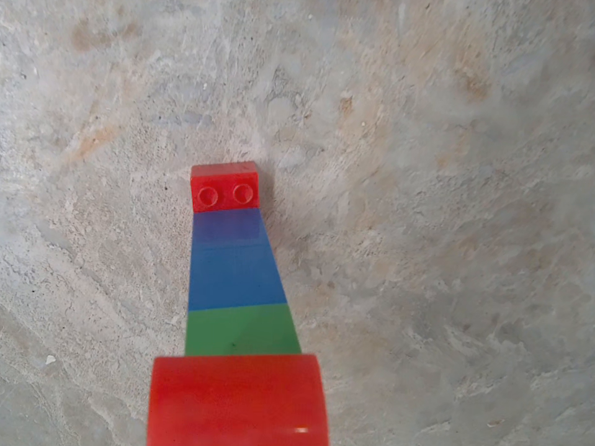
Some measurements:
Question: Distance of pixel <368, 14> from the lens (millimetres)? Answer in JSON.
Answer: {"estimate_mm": 200}

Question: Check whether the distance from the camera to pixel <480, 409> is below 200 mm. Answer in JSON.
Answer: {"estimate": false}

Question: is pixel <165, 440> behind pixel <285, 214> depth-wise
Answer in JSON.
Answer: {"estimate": false}

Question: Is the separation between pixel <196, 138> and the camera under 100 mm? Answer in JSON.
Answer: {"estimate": false}

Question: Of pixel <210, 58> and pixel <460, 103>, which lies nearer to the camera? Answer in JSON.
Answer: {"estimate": "pixel <210, 58>"}

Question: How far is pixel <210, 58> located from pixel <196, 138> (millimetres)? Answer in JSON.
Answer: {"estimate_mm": 35}

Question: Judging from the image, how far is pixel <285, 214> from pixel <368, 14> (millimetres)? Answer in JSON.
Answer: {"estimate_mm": 97}

